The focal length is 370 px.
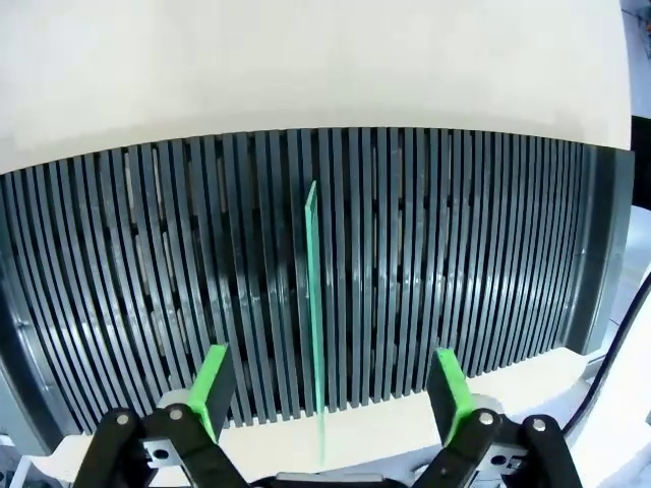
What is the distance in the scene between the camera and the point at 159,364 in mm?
191

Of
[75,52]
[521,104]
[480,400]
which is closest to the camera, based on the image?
[480,400]

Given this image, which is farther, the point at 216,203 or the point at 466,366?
the point at 466,366

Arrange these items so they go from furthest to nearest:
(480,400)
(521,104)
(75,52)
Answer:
(521,104) → (75,52) → (480,400)

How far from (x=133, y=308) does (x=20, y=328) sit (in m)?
0.082

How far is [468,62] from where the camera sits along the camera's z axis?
0.204 metres

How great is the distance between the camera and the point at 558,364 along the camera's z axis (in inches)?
12.62

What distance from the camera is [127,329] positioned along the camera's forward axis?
0.183 m

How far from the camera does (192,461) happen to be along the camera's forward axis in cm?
7.6

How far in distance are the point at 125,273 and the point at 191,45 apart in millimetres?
128

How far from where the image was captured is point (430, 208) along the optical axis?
0.205 metres

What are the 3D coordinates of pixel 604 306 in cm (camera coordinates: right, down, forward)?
(24.0, 4.5, 24.4)

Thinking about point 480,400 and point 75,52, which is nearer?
point 480,400

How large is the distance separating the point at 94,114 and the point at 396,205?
0.179m

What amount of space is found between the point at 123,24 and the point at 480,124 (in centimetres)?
23.0

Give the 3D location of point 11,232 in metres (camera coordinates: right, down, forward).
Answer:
(-0.176, -0.012, 0.150)

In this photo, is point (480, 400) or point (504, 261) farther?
point (504, 261)

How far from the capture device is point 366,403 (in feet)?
0.777

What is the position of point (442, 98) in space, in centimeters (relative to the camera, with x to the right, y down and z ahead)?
(7.5, -9.8, 20.8)

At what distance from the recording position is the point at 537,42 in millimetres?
210

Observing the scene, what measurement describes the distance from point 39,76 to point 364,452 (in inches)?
14.34

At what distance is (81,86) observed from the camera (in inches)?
6.14

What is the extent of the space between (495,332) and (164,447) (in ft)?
0.775
